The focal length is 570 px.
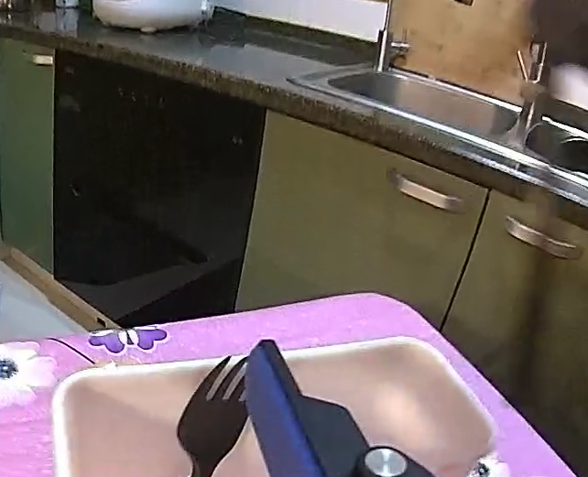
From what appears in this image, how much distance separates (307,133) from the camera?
92.4 centimetres

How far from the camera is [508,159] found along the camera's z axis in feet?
2.624

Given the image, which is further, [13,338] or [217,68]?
[13,338]

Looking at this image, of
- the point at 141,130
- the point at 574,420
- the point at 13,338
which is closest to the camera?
the point at 574,420

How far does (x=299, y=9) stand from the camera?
1452 mm

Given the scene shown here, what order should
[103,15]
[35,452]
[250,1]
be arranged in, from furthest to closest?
[250,1] > [103,15] > [35,452]

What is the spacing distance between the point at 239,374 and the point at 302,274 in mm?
825

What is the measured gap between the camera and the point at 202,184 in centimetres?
108.3

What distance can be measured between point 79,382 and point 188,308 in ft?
3.514

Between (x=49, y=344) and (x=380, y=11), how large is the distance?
48.41 inches

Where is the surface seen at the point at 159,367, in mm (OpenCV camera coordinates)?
(-43, 43, 181)

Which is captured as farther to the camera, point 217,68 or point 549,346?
point 217,68

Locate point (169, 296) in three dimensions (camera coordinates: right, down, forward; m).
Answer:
(-0.274, 0.129, 1.235)

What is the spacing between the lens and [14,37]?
4.152ft

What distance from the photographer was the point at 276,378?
0.113 m

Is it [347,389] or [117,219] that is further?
[117,219]

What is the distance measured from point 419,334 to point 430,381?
0.301 meters

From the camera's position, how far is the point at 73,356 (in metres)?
0.387

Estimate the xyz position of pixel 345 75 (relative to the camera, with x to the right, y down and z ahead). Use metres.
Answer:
(0.115, -0.322, 1.112)

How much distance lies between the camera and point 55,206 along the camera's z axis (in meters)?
1.381

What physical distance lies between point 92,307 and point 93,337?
1089 millimetres

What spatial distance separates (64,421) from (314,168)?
813 mm

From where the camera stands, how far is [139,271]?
126.9 centimetres
